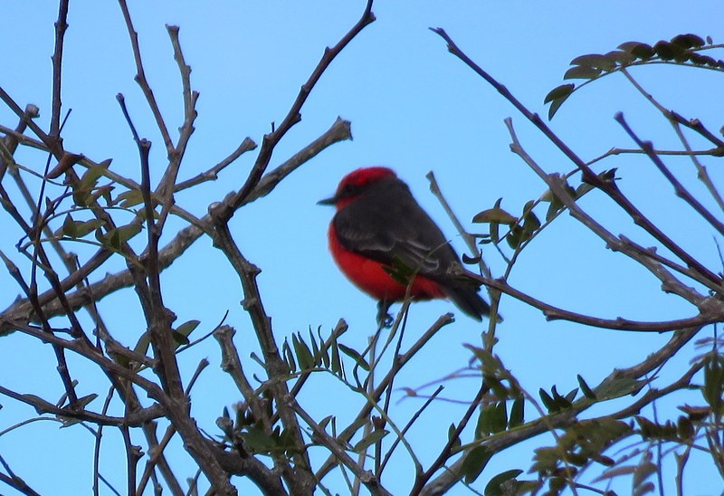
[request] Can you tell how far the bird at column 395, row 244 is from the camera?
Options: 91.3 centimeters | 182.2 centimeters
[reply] 91.3 centimeters
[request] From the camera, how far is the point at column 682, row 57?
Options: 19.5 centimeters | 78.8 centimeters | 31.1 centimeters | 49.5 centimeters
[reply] 49.5 centimeters
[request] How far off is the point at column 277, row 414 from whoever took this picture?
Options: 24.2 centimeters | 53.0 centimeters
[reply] 53.0 centimeters
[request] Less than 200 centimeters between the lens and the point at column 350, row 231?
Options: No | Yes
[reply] Yes
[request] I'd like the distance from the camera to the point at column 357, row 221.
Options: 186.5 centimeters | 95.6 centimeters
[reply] 95.6 centimeters
